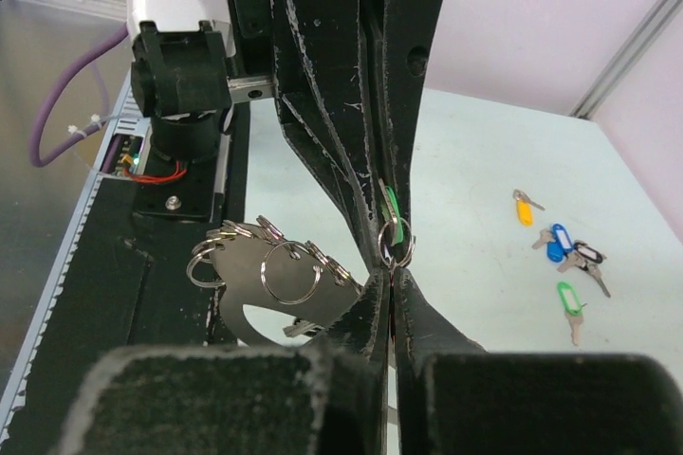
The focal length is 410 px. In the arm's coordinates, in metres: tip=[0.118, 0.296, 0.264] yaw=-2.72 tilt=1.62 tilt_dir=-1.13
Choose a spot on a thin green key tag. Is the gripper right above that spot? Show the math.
Thin green key tag: pixel (573, 307)
Spot straight below the gripper: (298, 447)
Gap right in the picture ≈ 0.312 m
Gap up in the picture ≈ 0.183 m
Picture right, in the arm's axes = (cos(yaw), sin(yaw)) = (cos(-2.72), sin(-2.72)) = (-0.912, -0.409)
Picture up, in the arm's axes = (-sin(yaw), cos(yaw)) = (0.409, -0.912)
Move = gap right · picture right + gap up · picture up = 0.312 · (-0.912, -0.409) + 0.183 · (0.409, -0.912) = (-0.210, -0.295) m
Goal = tip + move = (0.118, 0.296) + (-0.210, -0.295) = (-0.092, 0.001) m
Length of the move = √((-0.210)² + (-0.295)²) = 0.362 m
Lined up (within 0.02 m)? 0.362 ≥ 0.02, so no
